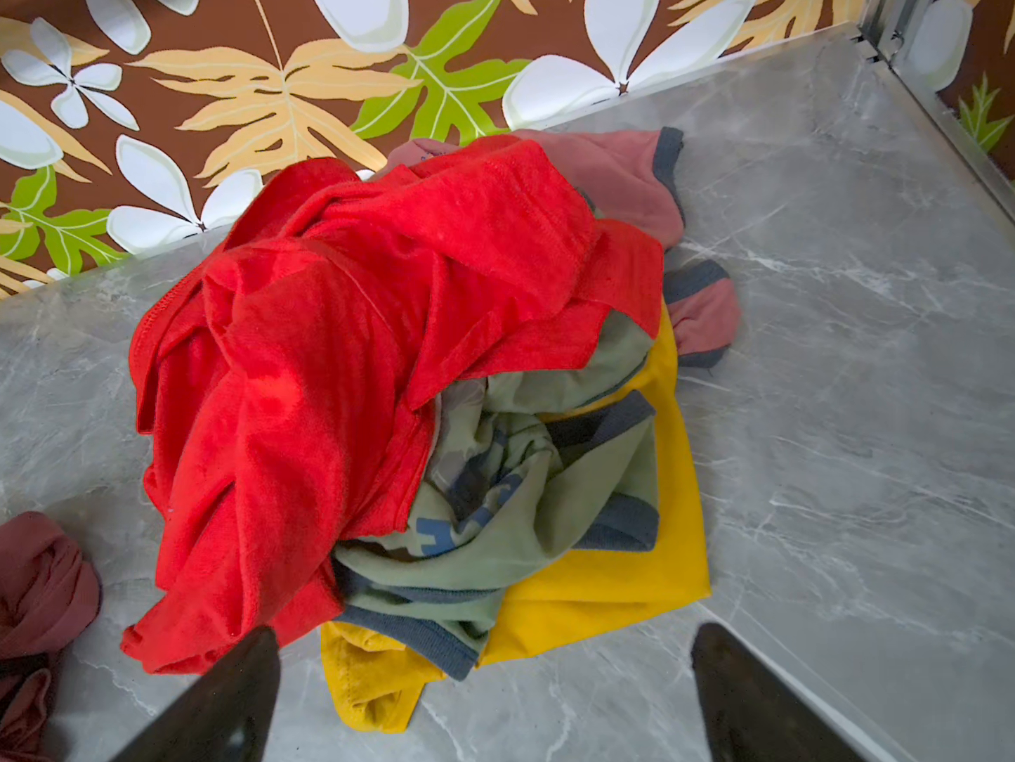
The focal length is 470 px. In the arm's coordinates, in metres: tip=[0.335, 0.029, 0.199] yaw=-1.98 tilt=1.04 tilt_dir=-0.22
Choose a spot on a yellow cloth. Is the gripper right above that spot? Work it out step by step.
Yellow cloth: pixel (602, 590)
Going straight down, the gripper lands at: (587, 673)
Error right in the image ≈ 0.015 m
Error up in the image ≈ 0.034 m
Image right, in the arm's axes = (cos(yaw), sin(yaw)) = (cos(-1.98), sin(-1.98)) = (-0.398, -0.917)
Image up, in the arm's axes = (-sin(yaw), cos(yaw)) = (0.917, -0.398)
Move = error right × image right + error up × image up = 0.015 × (-0.398, -0.917) + 0.034 × (0.917, -0.398) = (0.025, -0.027) m
Goal = tip + move = (0.335, 0.029) + (0.025, -0.027) = (0.360, 0.002) m
Distance to move = √(0.025² + (-0.027)²) = 0.037 m
Lined up (within 0.02 m)? 0.037 ≥ 0.02, so no
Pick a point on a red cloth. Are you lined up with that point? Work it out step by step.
Red cloth: pixel (367, 291)
Going straight down, the gripper lands at: (587, 673)
Error right in the image ≈ -0.049 m
Error up in the image ≈ 0.115 m
Image right, in the arm's axes = (cos(yaw), sin(yaw)) = (cos(-1.98), sin(-1.98)) = (-0.398, -0.917)
Image up, in the arm's axes = (-sin(yaw), cos(yaw)) = (0.917, -0.398)
Move = error right × image right + error up × image up = -0.049 × (-0.398, -0.917) + 0.115 × (0.917, -0.398) = (0.125, -0.001) m
Goal = tip + move = (0.335, 0.029) + (0.125, -0.001) = (0.460, 0.028) m
Distance to move = √(0.125² + (-0.001)²) = 0.125 m
Lined up (within 0.02 m)? 0.125 ≥ 0.02, so no
